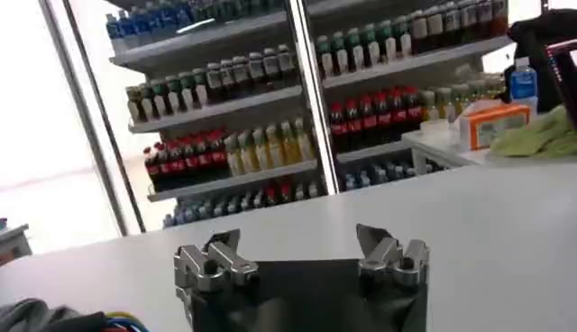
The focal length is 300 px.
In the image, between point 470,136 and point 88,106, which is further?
point 88,106

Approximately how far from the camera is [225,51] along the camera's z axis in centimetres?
163.7

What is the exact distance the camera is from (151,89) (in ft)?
4.892

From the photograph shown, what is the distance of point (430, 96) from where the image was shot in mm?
1363

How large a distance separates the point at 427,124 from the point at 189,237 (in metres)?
0.942

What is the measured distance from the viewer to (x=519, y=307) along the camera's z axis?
277mm

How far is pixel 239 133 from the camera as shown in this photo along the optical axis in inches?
63.69

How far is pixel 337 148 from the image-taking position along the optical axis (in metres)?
1.440

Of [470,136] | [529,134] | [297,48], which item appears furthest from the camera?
[297,48]

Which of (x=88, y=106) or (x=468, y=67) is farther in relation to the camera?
(x=88, y=106)

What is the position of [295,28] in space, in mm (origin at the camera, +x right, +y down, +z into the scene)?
(13, -587, 1222)

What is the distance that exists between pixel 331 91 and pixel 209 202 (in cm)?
89.6

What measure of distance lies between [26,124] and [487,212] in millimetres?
2868

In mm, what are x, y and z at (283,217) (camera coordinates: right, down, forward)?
(-18, 97, 630)

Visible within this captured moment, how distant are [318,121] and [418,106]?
1.624ft

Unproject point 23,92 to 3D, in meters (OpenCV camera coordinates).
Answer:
(-1.926, -0.568, 2.124)

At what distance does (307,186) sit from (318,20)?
0.832 meters

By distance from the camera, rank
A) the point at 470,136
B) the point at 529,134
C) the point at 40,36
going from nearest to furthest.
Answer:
the point at 529,134, the point at 470,136, the point at 40,36

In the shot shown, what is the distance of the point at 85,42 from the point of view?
2.004m

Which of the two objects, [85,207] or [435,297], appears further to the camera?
[85,207]

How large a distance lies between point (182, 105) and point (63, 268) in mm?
1018

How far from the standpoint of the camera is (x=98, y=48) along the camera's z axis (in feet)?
6.596

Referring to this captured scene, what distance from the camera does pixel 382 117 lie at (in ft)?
4.562
